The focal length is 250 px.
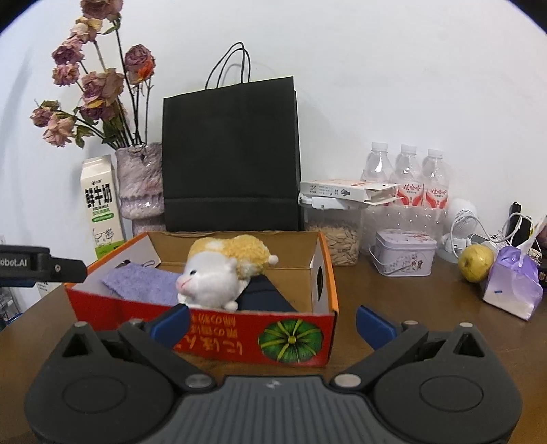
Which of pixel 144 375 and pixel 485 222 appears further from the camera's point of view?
pixel 485 222

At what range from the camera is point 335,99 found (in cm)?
43.1

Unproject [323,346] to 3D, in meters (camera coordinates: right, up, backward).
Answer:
(0.045, -0.090, -0.216)

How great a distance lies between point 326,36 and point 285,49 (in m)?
0.090

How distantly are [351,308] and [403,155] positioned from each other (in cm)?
32.1

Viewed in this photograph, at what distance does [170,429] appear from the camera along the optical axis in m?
0.037

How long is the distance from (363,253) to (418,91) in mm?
366

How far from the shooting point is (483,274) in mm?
314

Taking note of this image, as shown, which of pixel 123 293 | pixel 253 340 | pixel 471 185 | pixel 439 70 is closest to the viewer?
pixel 253 340

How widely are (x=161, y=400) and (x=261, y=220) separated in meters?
0.384

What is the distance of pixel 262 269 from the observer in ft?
1.022

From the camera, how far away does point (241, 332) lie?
218 millimetres

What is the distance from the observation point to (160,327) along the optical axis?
96 mm

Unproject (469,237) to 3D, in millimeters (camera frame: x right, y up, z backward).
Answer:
(424, 20, -432)

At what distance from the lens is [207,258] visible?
25.5 cm

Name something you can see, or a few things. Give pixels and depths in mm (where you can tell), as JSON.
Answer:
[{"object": "purple knitted pouch", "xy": [144, 282], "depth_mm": 343}, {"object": "green apple", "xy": [477, 263], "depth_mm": 322}, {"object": "black paper bag", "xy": [232, 154], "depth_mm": 395}, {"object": "seed container", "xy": [338, 236], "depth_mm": 423}, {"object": "purple bag", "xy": [513, 287]}, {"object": "lilac tin", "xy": [403, 253], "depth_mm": 381}]

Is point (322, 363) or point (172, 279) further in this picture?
point (172, 279)

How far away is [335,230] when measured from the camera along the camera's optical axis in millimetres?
427
